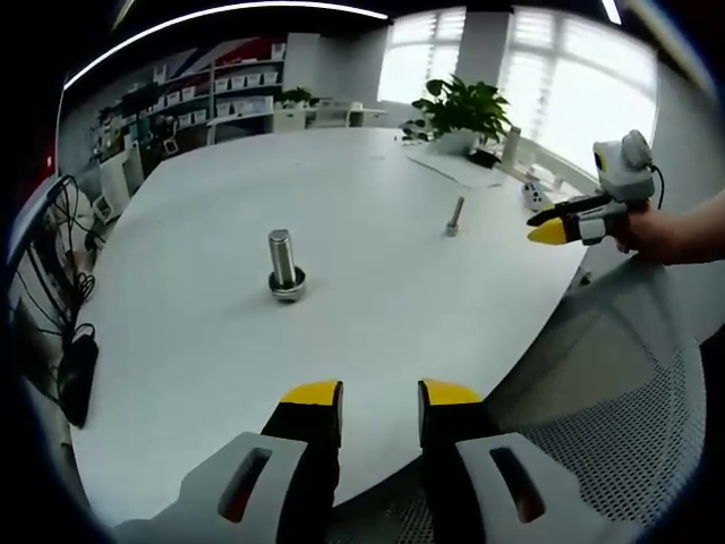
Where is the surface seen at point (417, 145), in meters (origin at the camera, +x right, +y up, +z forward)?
(0.169, 0.538, 0.876)

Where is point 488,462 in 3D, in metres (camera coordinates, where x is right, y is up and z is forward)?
(0.032, -0.053, 0.047)

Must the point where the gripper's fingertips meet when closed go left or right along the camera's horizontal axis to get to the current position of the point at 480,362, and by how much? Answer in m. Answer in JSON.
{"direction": "right", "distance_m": 0.098}

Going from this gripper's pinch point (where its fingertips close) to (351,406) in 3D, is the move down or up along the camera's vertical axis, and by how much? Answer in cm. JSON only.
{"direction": "down", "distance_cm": 4.5}

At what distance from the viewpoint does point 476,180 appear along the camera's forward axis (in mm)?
618

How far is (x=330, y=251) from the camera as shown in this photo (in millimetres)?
287

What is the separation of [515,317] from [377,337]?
163 millimetres

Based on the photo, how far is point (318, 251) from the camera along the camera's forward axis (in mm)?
284

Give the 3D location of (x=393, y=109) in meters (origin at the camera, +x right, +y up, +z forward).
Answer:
(0.326, 3.157, 3.744)

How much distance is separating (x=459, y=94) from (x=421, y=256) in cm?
86.5

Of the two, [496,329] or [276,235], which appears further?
[496,329]

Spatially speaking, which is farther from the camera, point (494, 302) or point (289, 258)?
point (494, 302)

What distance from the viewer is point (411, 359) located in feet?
0.631

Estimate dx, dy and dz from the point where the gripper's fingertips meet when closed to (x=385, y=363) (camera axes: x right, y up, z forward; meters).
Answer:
(0.010, -0.020, 0.063)

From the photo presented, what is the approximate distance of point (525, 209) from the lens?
0.531 metres

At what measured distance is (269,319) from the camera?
20.3cm

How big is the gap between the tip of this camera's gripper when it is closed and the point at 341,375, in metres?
0.062

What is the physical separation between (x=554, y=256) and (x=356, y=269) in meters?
0.380

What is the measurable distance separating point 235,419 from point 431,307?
206 millimetres

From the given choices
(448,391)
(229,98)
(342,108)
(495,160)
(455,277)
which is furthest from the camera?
(229,98)

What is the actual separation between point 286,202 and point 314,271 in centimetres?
18.5

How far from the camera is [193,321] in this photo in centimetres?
18.3

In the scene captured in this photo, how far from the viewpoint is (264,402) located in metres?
0.147

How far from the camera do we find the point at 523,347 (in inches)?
8.25

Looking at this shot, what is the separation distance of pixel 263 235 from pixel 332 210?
0.118 m

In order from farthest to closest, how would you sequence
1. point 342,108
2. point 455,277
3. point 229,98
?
1. point 229,98
2. point 342,108
3. point 455,277
